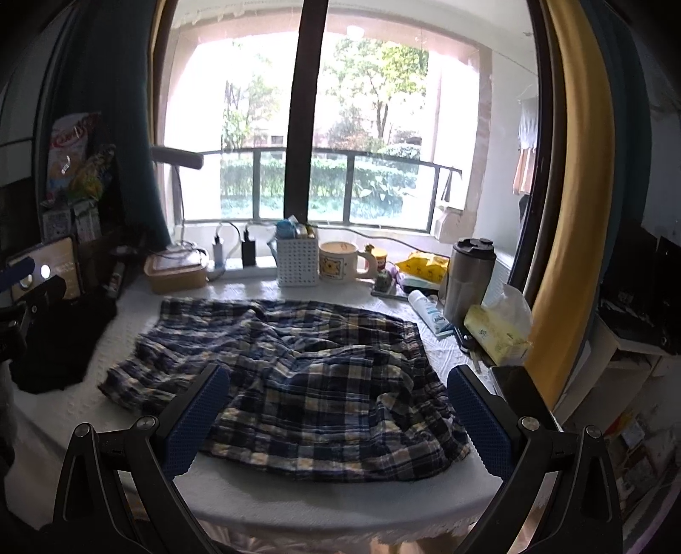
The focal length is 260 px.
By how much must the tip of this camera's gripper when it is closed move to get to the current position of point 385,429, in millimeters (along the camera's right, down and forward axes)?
(48, 103, 109)

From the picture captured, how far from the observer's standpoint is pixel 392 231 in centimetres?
220.4

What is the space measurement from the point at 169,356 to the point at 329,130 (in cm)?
203.0

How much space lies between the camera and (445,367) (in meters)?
0.379

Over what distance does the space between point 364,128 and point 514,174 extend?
1244mm

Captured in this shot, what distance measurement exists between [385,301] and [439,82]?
2222 mm

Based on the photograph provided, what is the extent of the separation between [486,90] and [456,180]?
3.018 feet

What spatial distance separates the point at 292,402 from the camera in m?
0.272

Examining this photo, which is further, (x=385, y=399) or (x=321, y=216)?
(x=321, y=216)

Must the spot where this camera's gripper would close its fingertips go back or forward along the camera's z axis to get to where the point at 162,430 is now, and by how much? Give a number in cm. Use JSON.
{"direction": "back", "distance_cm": 7.2}

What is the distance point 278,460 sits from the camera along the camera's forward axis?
221 mm

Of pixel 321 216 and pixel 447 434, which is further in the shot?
pixel 321 216

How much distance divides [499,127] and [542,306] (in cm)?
180.2

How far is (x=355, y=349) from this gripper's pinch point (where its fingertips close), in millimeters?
204

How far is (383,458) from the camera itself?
213 mm

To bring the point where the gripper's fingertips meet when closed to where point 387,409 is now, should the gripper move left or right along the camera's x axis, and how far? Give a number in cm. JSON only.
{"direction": "right", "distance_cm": 5.4}

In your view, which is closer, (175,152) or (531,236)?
(175,152)

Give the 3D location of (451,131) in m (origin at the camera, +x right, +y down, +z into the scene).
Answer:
(0.975, -1.373, 1.794)

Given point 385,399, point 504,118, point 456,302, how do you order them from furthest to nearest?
point 504,118 → point 456,302 → point 385,399

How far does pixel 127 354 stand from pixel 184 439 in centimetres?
41.9

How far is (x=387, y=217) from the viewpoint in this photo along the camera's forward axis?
2191 millimetres

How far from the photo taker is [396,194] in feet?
6.852

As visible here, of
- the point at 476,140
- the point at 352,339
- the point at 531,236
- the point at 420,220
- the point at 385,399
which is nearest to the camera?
the point at 385,399

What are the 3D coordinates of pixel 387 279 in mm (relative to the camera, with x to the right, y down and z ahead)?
(112, -28, 579)

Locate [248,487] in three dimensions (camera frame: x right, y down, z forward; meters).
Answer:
(-0.090, 0.198, 0.200)

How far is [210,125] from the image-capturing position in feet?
5.264

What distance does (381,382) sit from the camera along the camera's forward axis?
292 mm
